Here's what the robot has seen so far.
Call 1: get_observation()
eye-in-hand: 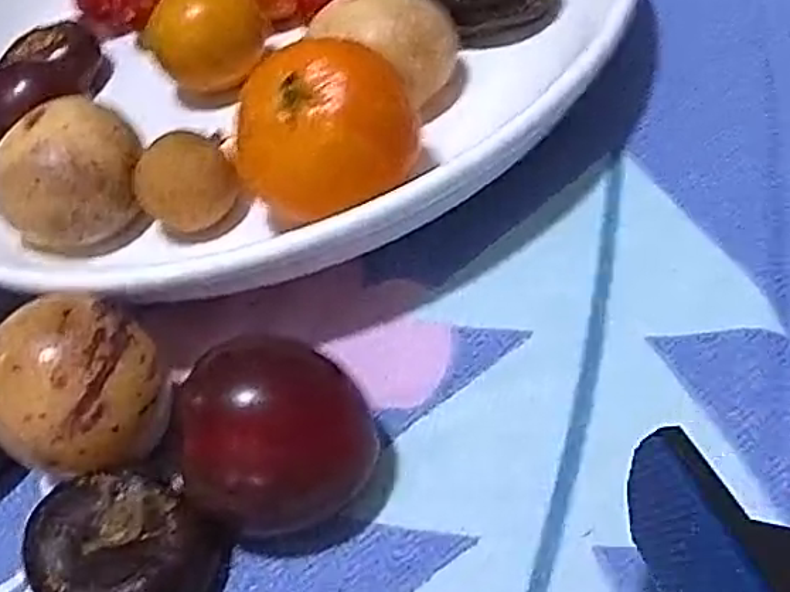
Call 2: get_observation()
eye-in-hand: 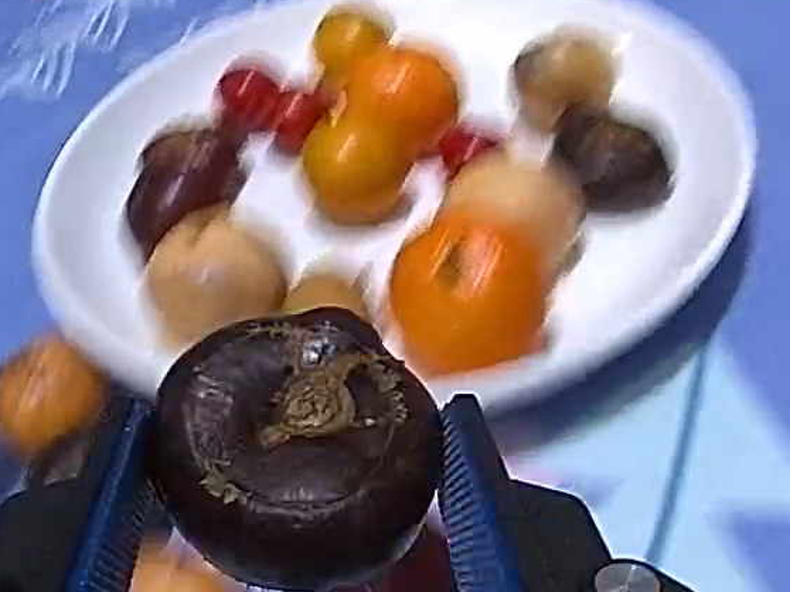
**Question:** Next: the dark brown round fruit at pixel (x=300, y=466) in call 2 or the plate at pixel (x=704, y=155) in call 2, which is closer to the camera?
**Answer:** The dark brown round fruit is the nearer one.

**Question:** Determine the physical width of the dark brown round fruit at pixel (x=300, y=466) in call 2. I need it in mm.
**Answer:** Around 39 millimetres, I'd say.

